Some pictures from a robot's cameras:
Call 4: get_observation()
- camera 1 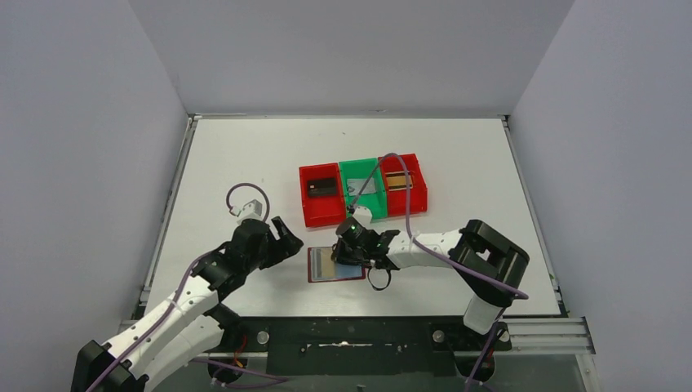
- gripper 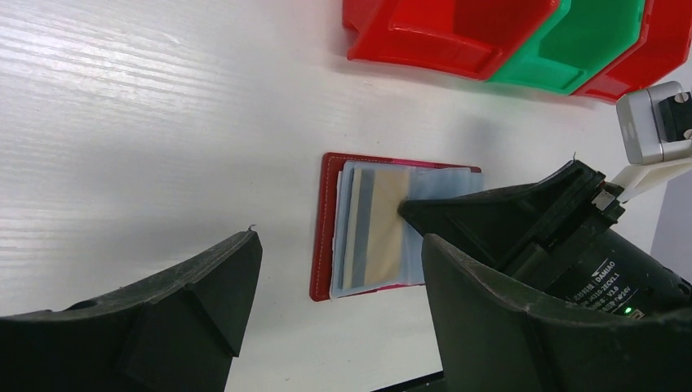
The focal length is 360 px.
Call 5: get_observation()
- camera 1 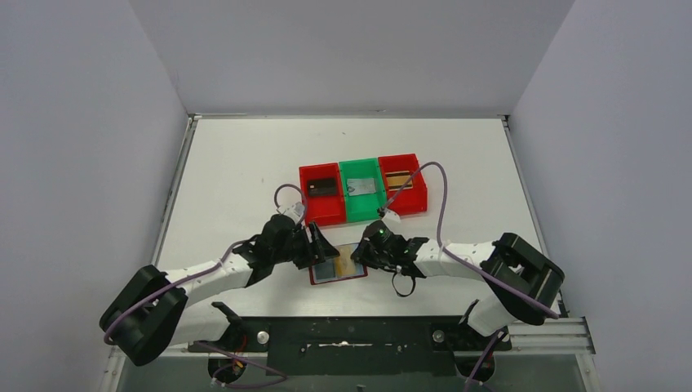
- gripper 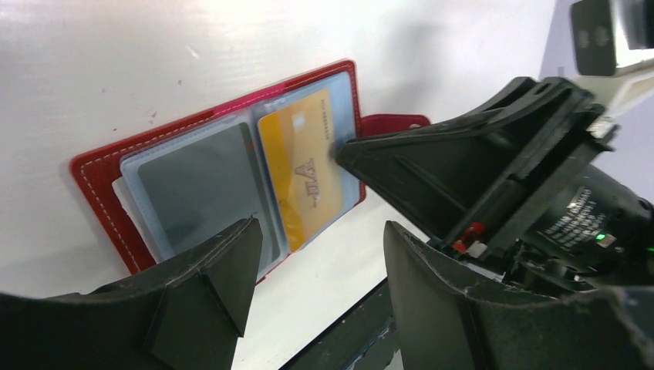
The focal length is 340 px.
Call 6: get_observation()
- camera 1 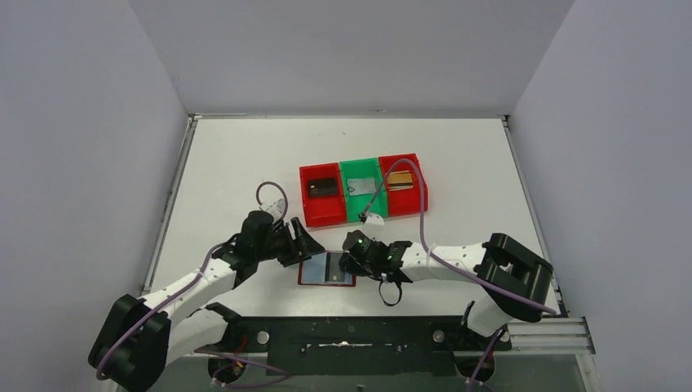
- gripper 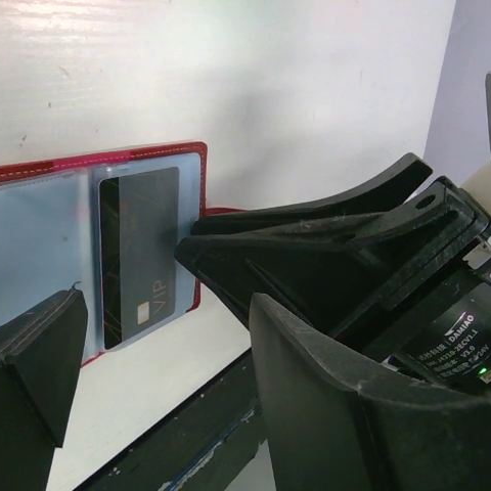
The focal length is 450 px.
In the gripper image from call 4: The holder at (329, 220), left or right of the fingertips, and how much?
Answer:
left: 1.1 cm
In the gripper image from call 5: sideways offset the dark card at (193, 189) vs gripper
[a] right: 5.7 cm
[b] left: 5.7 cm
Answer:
[b]
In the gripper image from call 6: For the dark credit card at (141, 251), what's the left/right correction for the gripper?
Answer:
left: 1.5 cm
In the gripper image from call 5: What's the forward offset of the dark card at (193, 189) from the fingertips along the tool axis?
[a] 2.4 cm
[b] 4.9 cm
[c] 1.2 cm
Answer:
[c]
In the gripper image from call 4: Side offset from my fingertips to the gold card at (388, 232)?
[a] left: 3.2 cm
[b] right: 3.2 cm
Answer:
[b]
